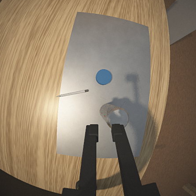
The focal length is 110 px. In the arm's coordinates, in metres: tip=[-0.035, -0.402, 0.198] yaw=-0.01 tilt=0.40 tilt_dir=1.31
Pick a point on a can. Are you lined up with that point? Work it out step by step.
Can: pixel (114, 115)
Spot straight below the gripper: (93, 108)
Gap right in the image ≈ 0.035 m
Gap up in the image ≈ 0.001 m
Image right, in the arm's axes = (cos(yaw), sin(yaw)) = (cos(-0.01), sin(-0.01)) = (1.000, -0.010)
Image up, in the arm's axes = (-sin(yaw), cos(yaw)) = (0.010, 1.000)
Move = gap right * image right + gap up * image up = 0.035 * (1.000, -0.010) + 0.001 * (0.010, 1.000) = (0.035, 0.001) m
Target = tip + move = (-0.035, -0.402) + (0.035, 0.001) = (0.000, -0.401) m
Distance to move = sqrt(0.035^2 + 0.001^2) = 0.035 m
Lined up (within 0.02 m)? 0.035 >= 0.02, so no
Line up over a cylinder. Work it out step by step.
Cylinder: pixel (103, 76)
Spot straight below the gripper: (93, 108)
Gap right in the image ≈ 0.031 m
Gap up in the image ≈ 0.104 m
Image right, in the arm's axes = (cos(yaw), sin(yaw)) = (cos(-0.01), sin(-0.01)) = (1.000, -0.010)
Image up, in the arm's axes = (-sin(yaw), cos(yaw)) = (0.010, 1.000)
Move = gap right * image right + gap up * image up = 0.031 * (1.000, -0.010) + 0.104 * (0.010, 1.000) = (0.032, 0.104) m
Target = tip + move = (-0.035, -0.402) + (0.032, 0.104) = (-0.003, -0.298) m
Distance to move = sqrt(0.032^2 + 0.104^2) = 0.109 m
Lined up before the move (within 0.02 m)? 0.109 >= 0.02, so no
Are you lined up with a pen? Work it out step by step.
Pen: pixel (73, 93)
Spot straight below the gripper: (93, 108)
Gap right in the image ≈ -0.067 m
Gap up in the image ≈ 0.051 m
Image right, in the arm's axes = (cos(yaw), sin(yaw)) = (cos(-0.01), sin(-0.01)) = (1.000, -0.010)
Image up, in the arm's axes = (-sin(yaw), cos(yaw)) = (0.010, 1.000)
Move = gap right * image right + gap up * image up = -0.067 * (1.000, -0.010) + 0.051 * (0.010, 1.000) = (-0.066, 0.052) m
Target = tip + move = (-0.035, -0.402) + (-0.066, 0.052) = (-0.101, -0.350) m
Distance to move = sqrt((-0.066)^2 + 0.052^2) = 0.084 m
Lined up (within 0.02 m)? 0.084 >= 0.02, so no
